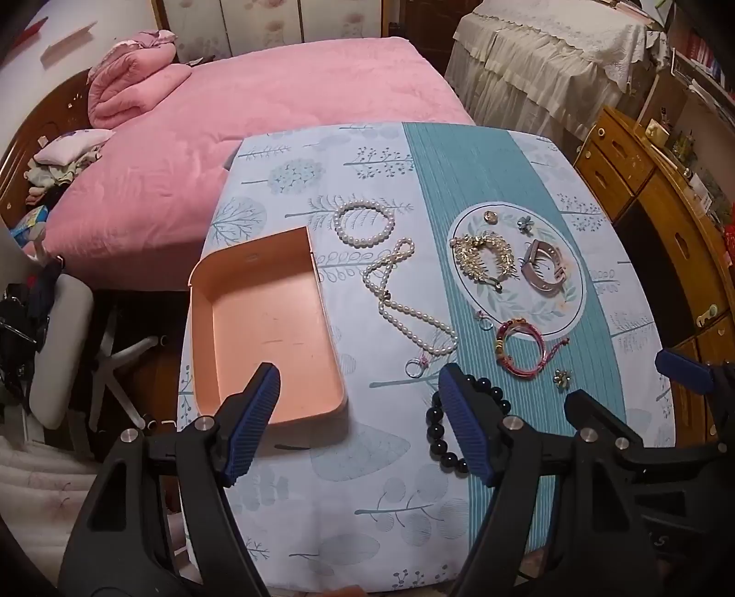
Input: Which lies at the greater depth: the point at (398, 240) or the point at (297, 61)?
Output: point at (297, 61)
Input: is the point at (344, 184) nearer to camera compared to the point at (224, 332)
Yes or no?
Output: No.
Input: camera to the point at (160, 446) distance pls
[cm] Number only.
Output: 6.3
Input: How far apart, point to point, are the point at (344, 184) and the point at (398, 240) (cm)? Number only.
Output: 12.4
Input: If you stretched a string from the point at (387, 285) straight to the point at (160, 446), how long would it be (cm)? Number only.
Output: 25.5
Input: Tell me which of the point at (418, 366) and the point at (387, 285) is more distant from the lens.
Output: point at (387, 285)
